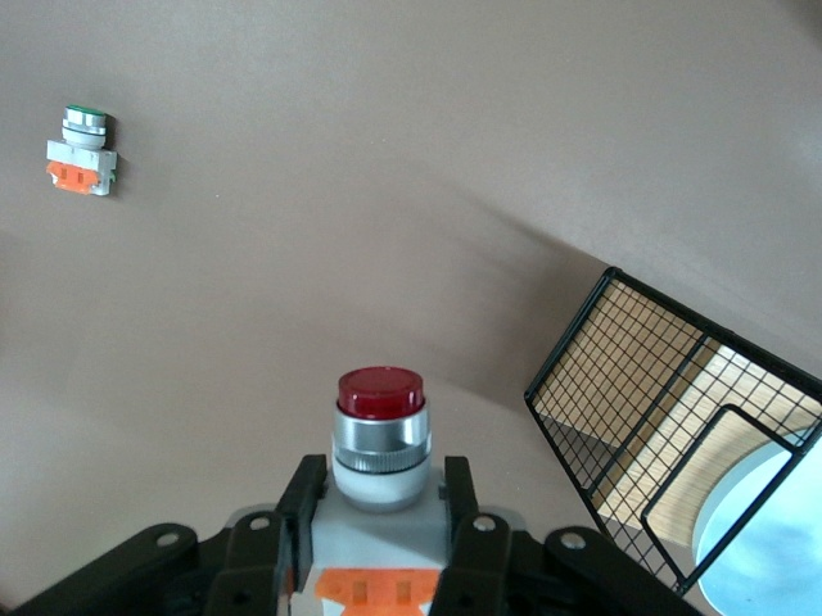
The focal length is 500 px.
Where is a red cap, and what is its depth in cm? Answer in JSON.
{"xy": [380, 392], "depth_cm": 13.4}
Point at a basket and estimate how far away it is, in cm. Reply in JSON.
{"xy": [644, 411], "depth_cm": 36.4}
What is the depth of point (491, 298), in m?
0.470
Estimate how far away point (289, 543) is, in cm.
12.0
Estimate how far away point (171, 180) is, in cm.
41.2
